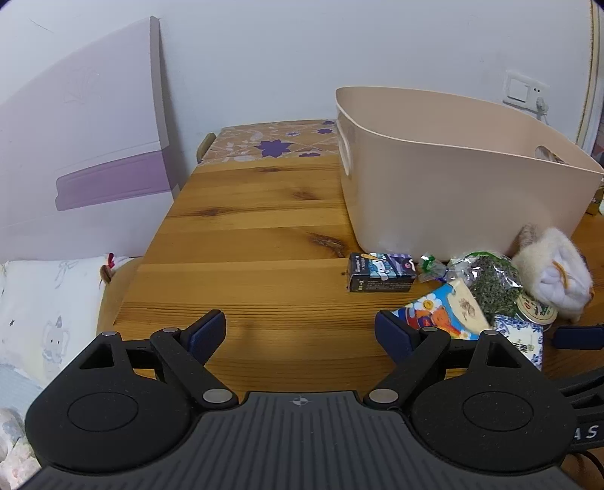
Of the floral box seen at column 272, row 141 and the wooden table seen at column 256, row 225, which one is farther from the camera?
That's the floral box.
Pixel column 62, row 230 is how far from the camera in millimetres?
568 mm, roughly.
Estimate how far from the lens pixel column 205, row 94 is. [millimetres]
The camera is 515 mm from pixel column 205, row 94.
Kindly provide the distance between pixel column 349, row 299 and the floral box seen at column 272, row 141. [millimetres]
Roughly 361 mm.
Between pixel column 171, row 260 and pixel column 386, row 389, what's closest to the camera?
Pixel column 386, row 389 is closer to the camera.
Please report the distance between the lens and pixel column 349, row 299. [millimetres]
Somewhere near 218 mm.
